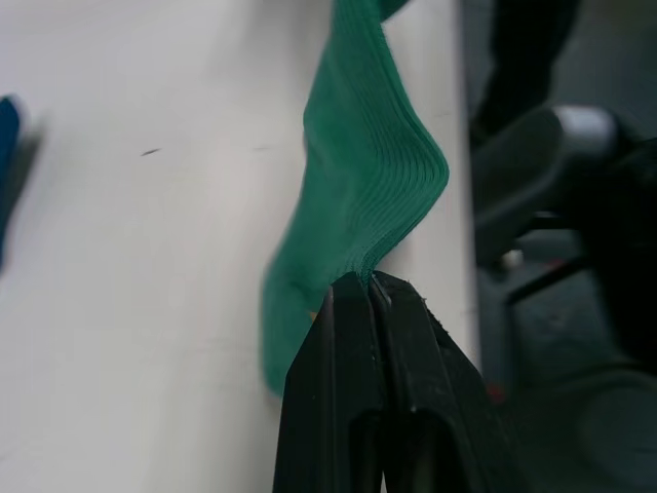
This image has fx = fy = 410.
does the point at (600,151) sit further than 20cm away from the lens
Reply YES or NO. YES
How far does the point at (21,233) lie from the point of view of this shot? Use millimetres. About 199mm
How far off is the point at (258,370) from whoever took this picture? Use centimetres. About 15cm
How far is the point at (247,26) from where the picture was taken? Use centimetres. About 28cm
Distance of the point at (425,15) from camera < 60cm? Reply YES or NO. YES
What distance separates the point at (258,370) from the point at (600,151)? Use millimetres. About 313mm
